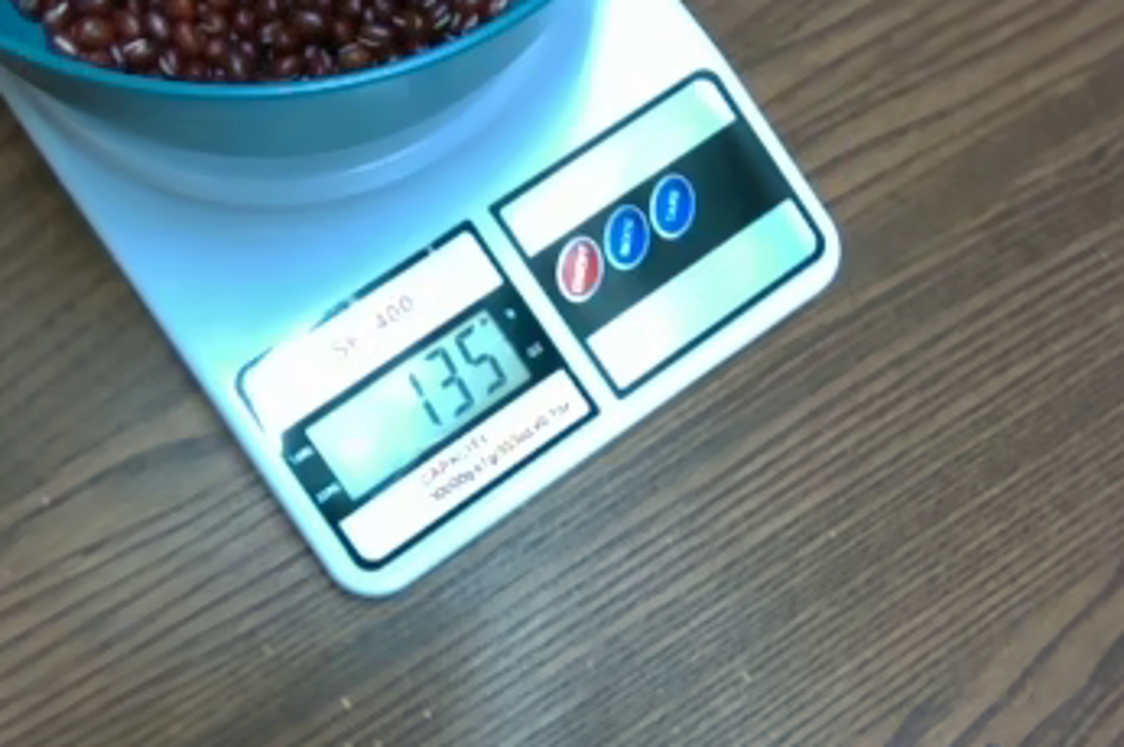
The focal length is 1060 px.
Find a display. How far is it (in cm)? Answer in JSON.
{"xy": [423, 401], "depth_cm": 24.7}
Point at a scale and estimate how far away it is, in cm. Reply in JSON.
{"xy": [446, 293], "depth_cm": 24.9}
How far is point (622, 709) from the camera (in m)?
0.26
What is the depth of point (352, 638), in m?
0.26
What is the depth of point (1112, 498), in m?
0.28
